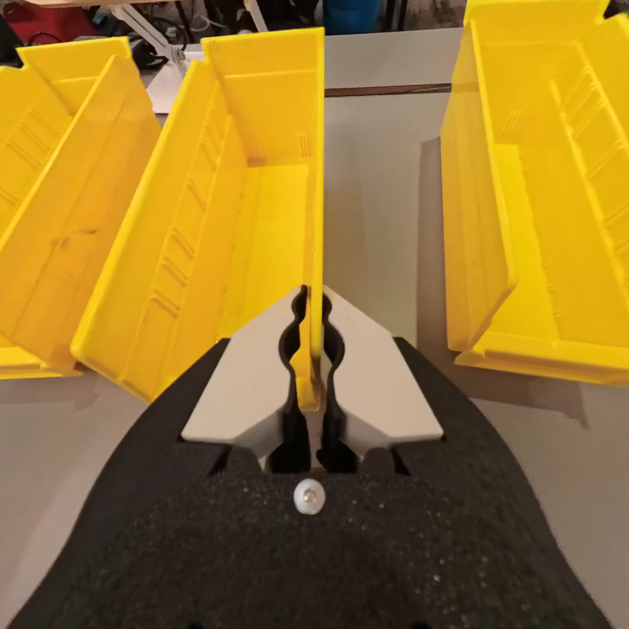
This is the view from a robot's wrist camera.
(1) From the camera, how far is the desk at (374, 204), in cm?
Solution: 27.1
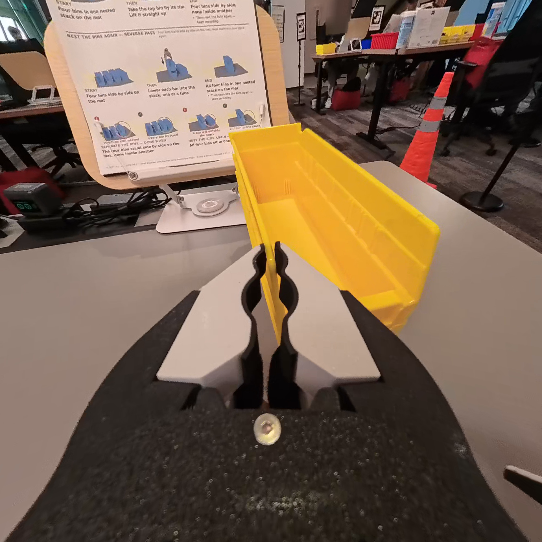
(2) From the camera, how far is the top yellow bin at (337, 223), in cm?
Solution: 25.2
